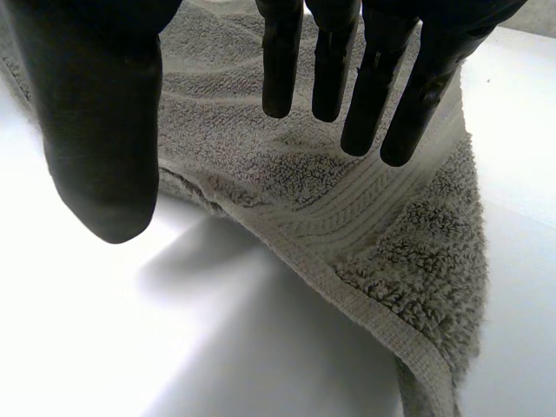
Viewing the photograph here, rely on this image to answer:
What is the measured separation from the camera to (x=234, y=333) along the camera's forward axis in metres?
0.15

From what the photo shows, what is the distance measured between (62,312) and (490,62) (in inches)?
19.78

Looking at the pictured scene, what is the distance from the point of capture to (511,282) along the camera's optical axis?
0.574 ft

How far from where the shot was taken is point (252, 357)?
0.14 m

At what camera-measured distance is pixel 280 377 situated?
0.450 feet

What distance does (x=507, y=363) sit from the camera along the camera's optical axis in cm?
14.9

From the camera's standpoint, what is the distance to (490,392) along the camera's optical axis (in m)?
0.14

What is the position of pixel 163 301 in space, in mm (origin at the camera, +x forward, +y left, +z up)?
(153, 50, -43)

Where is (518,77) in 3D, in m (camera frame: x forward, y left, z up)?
(0.385, -0.276, 0.145)

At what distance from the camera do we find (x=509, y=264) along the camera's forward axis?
0.18 m

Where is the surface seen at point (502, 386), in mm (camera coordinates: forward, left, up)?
(143, -96, -76)

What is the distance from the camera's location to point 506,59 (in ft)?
1.41

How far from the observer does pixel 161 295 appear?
15.5cm
